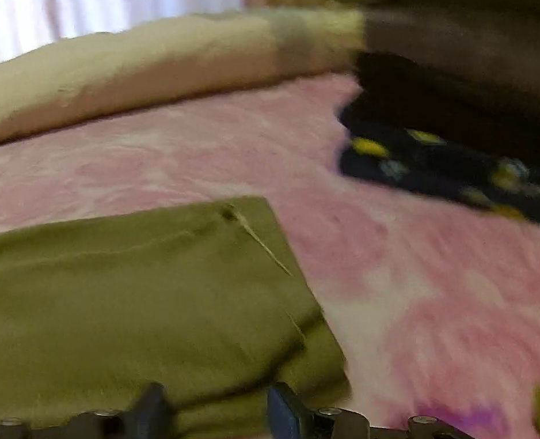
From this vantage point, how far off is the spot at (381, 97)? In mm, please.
340
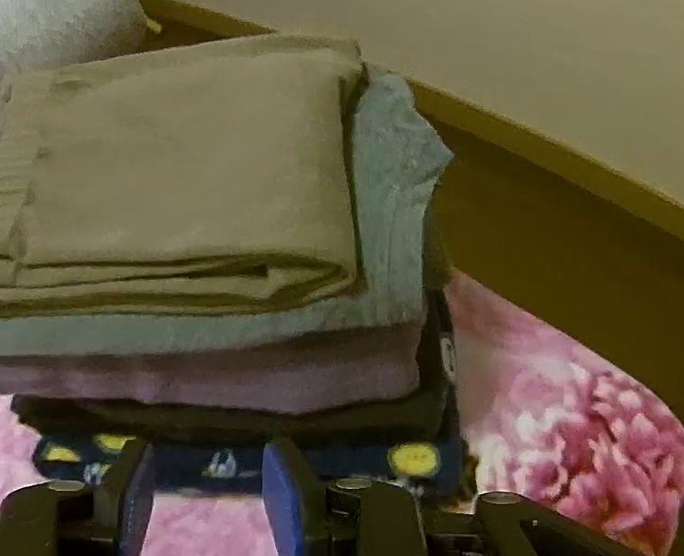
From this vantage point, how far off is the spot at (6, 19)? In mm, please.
695
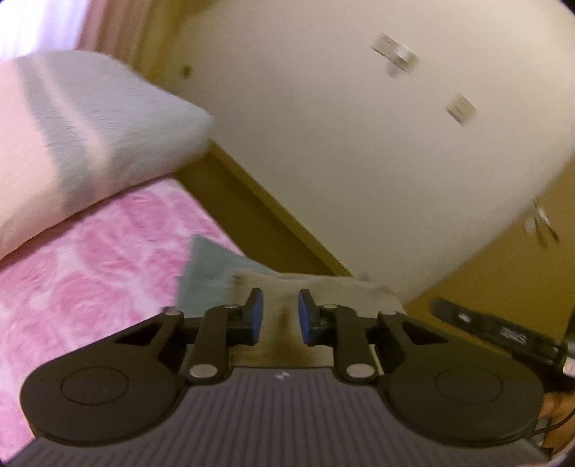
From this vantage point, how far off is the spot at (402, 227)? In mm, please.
1144
